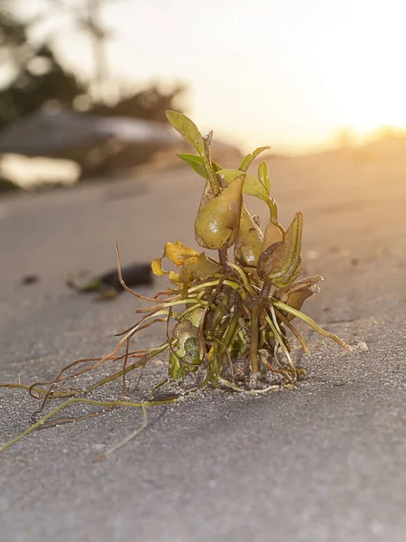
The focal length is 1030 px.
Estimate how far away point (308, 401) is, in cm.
54.8
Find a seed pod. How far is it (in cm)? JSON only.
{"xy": [219, 217], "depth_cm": 55.7}
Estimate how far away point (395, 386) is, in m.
0.556
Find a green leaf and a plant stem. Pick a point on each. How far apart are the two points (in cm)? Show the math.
Green leaf: pixel (247, 184), depth ≈ 56.4 cm
Plant stem: pixel (254, 339), depth ≈ 56.5 cm
Difference in the image plane ≈ 8.4 cm
Depth difference = 56.5 - 56.4 = 0.1 cm
Straight-line distance = sqrt(difference in the image plane^2 + depth difference^2) = sqrt(8.4^2 + 0.1^2) = 8.4 cm
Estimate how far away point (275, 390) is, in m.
0.570
